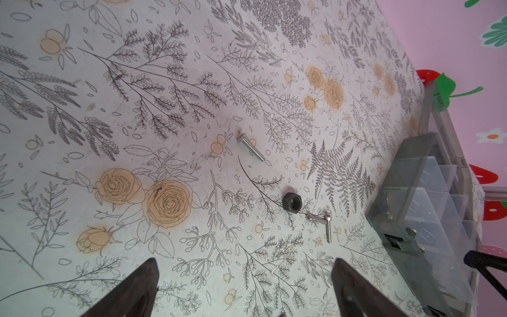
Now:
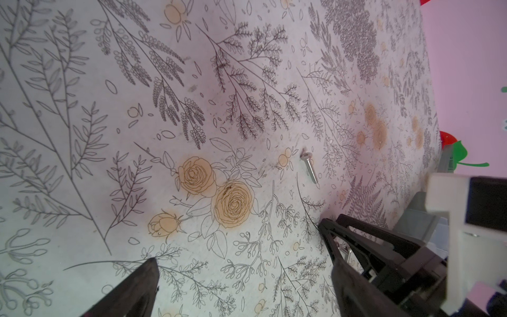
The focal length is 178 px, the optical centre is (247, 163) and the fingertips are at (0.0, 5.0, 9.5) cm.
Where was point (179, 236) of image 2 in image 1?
[114, 247]
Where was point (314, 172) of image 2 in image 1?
[258, 150]
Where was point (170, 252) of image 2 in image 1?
[108, 264]
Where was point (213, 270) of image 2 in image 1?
[163, 271]
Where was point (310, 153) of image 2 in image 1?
[246, 133]
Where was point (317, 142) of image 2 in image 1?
[255, 120]
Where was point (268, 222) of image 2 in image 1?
[216, 211]
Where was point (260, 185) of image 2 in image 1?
[196, 178]
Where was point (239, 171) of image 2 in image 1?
[167, 170]
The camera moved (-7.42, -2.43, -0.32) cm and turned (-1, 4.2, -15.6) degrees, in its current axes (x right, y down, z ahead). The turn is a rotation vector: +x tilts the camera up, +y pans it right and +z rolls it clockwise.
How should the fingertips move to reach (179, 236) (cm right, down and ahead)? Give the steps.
In image 1: (114, 247)
Lens distortion: small
Corrected for the turn = (114, 247) rotated by (1, -4.2, 15.6) degrees = (75, 206)
Shift in x = 75 - 179 = -104 px
Pixels from centre = 75 - 247 = -172 px
Depth = (focal length × move right - pixels from centre × move ahead) / shift = (178 × (-7.42) - (-172) × (-0.32)) / (-104) = (-1320.76 - 55.04) / (-104) = -1375.8 / (-104) = 13.2 cm
Right of the camera ≈ -5.1 cm
Down from the camera ≈ 5.1 cm
From the fingertips = (right, down, depth) - fingertips = (-5.1, 5.1, 13.2) - (0.0, 5.0, 9.5) = (-5.1, 0.1, 3.7) cm
If I closed now, would that point be between the fingertips? no
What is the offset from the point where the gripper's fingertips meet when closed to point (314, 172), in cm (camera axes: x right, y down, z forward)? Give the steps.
In image 1: (258, 150)
Lens distortion: small
Corrected for the turn = (258, 150) rotated by (1, -4.2, 15.6) degrees = (249, 149)
Shift in x = 249 - 314 = -65 px
Pixels from centre = 249 - 247 = 2 px
Depth = (focal length × move right - pixels from centre × move ahead) / shift = (178 × (-7.42) - 2 × (-0.32)) / (-65) = (-1320.76 - (-0.64)) / (-65) = -1320.12 / (-65) = 20.3 cm
Right of the camera = (x - centre x) × depth / focal length = (314 - 247) × 20.3 / 178 = 7.6 cm
Down from the camera = (y - centre y) × depth / focal length = (172 - 163) × 20.3 / 178 = 1.0 cm
From the fingertips = (right, down, depth) - fingertips = (7.6, 1.0, 20.3) - (0.0, 5.0, 9.5) = (7.6, -4.0, 10.8) cm
If I closed now, would that point be between the fingertips? no
